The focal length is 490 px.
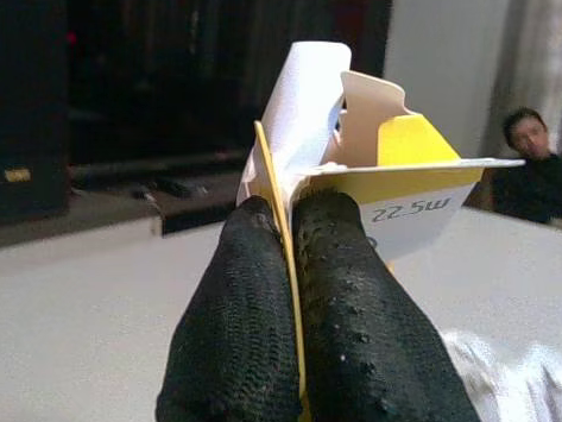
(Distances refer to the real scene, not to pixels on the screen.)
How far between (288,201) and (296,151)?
1.5 cm

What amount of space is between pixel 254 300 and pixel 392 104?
89 millimetres

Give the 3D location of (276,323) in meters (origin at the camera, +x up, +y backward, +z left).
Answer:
(-0.014, -0.062, 0.001)

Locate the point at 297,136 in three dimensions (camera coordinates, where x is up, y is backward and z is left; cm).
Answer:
(1.6, -10.3, -0.3)

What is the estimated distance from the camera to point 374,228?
12.7 centimetres

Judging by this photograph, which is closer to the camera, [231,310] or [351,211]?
[231,310]

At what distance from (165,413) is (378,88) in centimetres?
10.3

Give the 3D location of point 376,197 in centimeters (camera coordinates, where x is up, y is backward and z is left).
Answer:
(0.3, -11.0, -2.1)

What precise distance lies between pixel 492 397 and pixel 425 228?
302mm

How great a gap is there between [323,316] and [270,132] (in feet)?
0.166

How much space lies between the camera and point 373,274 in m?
0.069

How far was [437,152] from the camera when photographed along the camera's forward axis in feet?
0.433

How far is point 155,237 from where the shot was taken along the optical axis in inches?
46.43

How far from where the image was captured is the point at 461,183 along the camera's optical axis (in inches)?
4.84

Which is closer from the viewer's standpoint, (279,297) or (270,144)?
(279,297)

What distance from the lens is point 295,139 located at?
0.102 meters

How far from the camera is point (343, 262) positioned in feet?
0.233

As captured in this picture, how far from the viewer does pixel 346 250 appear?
0.242 feet

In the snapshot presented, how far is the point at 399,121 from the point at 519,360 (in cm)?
39.8

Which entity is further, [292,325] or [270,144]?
[270,144]

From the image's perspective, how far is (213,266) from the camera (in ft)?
0.240
